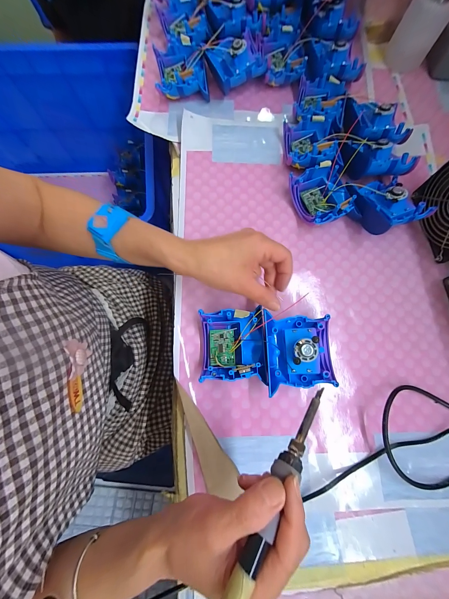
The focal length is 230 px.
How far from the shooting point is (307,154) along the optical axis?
1.064 ft

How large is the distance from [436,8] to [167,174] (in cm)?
52.2

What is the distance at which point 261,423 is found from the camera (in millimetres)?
281

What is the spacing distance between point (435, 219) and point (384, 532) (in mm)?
395

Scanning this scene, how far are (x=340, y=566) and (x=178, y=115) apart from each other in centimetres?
64.2

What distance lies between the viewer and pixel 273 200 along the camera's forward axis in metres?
0.352

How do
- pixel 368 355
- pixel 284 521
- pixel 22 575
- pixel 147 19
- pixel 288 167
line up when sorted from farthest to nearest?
1. pixel 147 19
2. pixel 288 167
3. pixel 368 355
4. pixel 22 575
5. pixel 284 521

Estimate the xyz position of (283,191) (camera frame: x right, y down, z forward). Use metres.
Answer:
(0.093, -0.166, 0.357)

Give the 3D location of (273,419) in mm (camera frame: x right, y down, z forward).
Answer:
(61, 148, 282)

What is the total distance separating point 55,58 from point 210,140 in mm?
531

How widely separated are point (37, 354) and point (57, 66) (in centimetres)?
77.4

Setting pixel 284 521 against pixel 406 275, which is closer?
pixel 284 521

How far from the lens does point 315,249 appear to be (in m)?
0.336

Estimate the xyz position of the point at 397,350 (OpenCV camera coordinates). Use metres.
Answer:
(0.230, 0.069, 0.297)

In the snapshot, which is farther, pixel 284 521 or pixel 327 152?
pixel 327 152

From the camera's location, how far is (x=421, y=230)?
0.334 m

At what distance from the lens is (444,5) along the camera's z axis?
340 mm

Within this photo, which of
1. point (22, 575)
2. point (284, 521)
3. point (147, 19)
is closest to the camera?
point (284, 521)

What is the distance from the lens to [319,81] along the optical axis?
0.372m

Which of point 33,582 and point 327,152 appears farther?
point 327,152

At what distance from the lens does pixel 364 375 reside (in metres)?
0.292

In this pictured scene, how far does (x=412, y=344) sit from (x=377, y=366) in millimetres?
59

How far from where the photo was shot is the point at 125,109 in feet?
2.261
